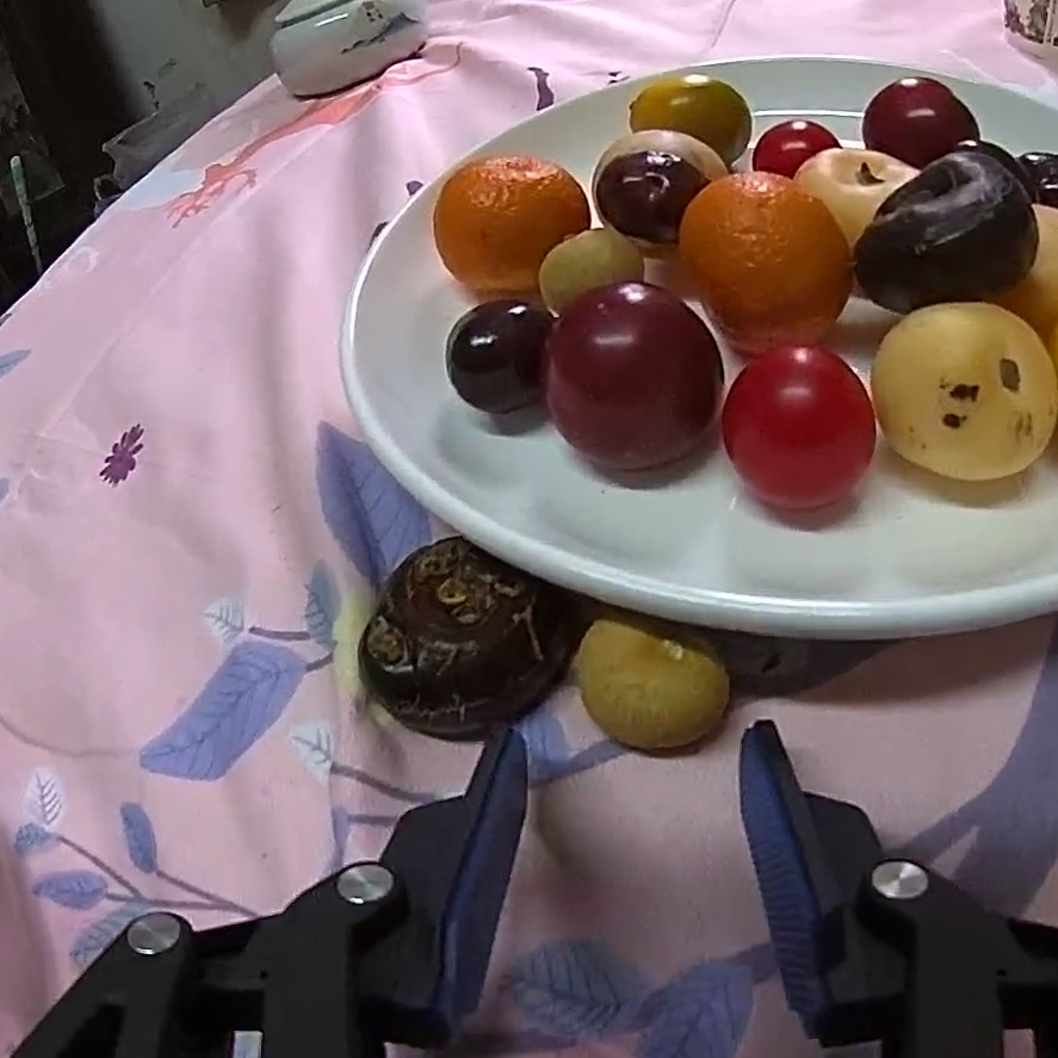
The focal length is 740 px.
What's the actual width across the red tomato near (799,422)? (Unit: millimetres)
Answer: 30 mm.
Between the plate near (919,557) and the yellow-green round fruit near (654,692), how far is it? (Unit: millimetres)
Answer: 61 mm.
